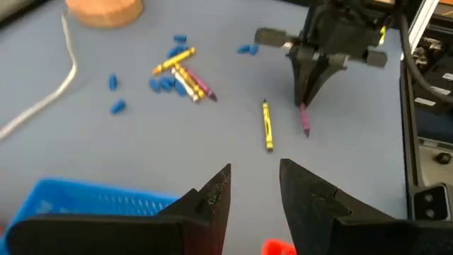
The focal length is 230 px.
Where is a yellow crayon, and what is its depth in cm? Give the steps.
Pixel: (189, 52)
Edge pixels: (152, 72), (195, 49)
Apparent size = sqrt((195 - 152)^2 + (72 - 49)^2) = 49 px
Physical size: about 8.8 cm
Distance from the camera = focal length * physical size / apparent size = 230 * 8.8 / 49 = 41.3 cm
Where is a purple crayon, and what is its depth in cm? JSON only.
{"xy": [209, 93], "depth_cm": 36.0}
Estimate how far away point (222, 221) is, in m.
0.072
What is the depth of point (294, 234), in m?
0.086
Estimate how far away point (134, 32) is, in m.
0.443
